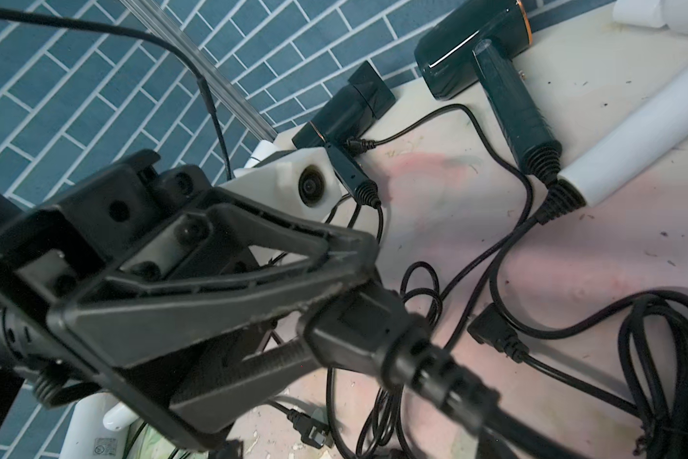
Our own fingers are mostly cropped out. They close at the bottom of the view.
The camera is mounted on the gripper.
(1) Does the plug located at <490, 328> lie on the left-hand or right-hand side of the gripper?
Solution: Right
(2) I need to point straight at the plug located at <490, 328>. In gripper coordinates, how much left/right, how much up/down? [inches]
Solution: 3.8 inches right, then 2.0 inches down
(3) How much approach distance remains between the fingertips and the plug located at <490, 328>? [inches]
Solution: Roughly 4.7 inches
